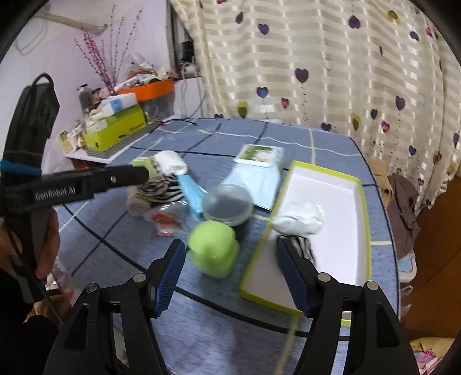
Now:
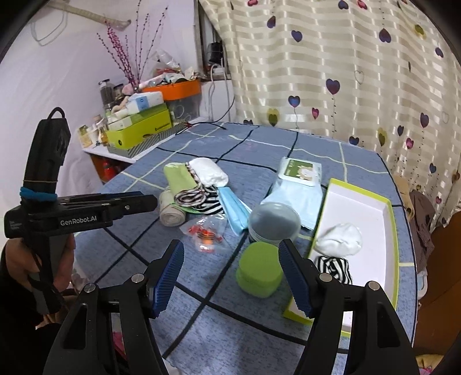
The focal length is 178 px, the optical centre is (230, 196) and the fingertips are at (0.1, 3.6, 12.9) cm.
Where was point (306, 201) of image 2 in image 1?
[262, 182]
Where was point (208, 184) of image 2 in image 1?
[168, 173]
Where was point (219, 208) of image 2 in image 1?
[181, 196]
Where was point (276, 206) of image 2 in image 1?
[229, 188]
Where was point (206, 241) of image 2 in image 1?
[166, 226]
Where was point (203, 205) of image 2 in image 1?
[166, 194]
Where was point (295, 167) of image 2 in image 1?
[252, 151]
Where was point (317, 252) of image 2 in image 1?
[276, 232]
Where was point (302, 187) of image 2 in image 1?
[257, 169]
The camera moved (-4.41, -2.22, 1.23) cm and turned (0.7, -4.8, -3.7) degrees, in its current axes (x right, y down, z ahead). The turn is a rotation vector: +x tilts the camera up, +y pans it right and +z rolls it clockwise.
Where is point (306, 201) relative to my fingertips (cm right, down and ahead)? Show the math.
In image 1: (262, 182)
Lens distortion: too large to triangulate
Depth by eye ≈ 25.3 cm
Right of the camera ≈ 11.7 cm
Down from the camera ≈ 0.8 cm
From the fingertips = (right, down, depth) - fingertips = (11.7, 0.8, 25.3) - (0.1, 3.6, 12.9) = (11.6, -2.8, 12.4) cm
Would closing now pinch that exact spot? no
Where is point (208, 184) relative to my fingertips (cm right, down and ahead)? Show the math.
In image 1: (168, 173)
Lens distortion: too large to triangulate
Depth by eye ≈ 28.9 cm
Right of the camera = (x - centre x) × depth / focal length = (208 - 230) × 28.9 / 178 = -3.6 cm
Down from the camera = (y - centre y) × depth / focal length = (184 - 196) × 28.9 / 178 = -1.9 cm
From the fingertips = (right, down, depth) - fingertips = (-3.6, -1.9, 28.9) - (0.1, 3.6, 12.9) = (-3.7, -5.5, 16.0) cm
Would closing now pinch that exact spot? no
